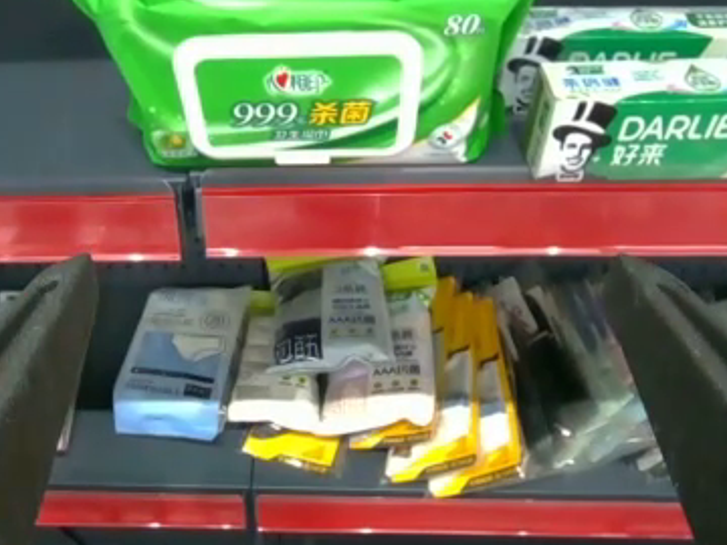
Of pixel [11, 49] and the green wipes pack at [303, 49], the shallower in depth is the green wipes pack at [303, 49].
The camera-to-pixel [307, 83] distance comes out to 32 cm.
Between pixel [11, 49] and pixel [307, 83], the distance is 29 cm.
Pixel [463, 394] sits 71 cm from the camera.
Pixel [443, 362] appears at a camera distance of 74 cm.
